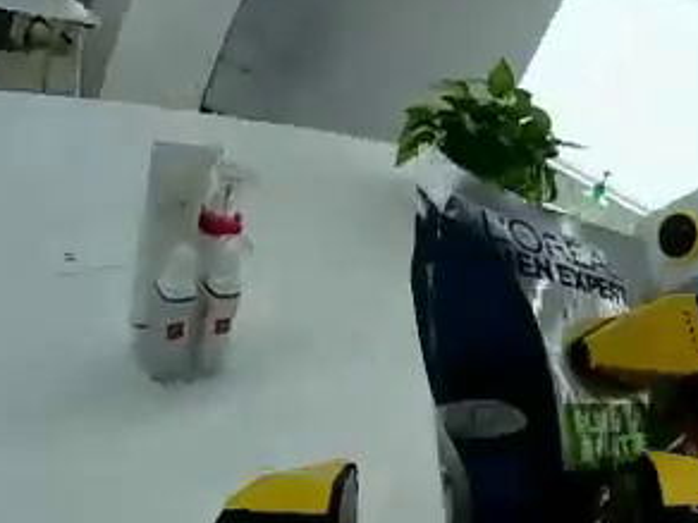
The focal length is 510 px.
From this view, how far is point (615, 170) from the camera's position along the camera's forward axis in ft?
7.039

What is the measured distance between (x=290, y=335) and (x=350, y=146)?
101.2 centimetres

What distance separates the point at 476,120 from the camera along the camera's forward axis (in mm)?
1018

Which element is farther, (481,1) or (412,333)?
(481,1)

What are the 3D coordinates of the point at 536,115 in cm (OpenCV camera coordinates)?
(40.4, -32.3, 102.2)

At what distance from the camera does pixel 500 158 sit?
101.9cm

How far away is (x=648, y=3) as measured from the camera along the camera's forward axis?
1930 millimetres

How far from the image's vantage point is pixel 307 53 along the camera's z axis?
122.61 inches

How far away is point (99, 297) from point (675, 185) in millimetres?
2353

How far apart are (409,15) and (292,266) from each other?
2503mm

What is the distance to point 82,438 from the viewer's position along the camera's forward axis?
12.22 inches

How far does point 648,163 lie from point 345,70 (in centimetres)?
186.1

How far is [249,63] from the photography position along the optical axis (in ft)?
11.160

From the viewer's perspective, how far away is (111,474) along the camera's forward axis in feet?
0.974

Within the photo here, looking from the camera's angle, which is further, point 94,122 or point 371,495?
point 94,122

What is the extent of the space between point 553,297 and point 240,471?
0.301 metres

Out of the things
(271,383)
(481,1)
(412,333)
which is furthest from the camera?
(481,1)

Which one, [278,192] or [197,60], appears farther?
[197,60]

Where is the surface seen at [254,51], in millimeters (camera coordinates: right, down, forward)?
(-743, -1461, 3370)

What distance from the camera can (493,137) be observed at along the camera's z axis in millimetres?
1009

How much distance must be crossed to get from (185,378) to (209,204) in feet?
0.479

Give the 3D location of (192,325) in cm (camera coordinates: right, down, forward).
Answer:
(-12.8, 5.1, 39.2)

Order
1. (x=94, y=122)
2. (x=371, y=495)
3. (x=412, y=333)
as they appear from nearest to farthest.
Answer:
1. (x=371, y=495)
2. (x=412, y=333)
3. (x=94, y=122)
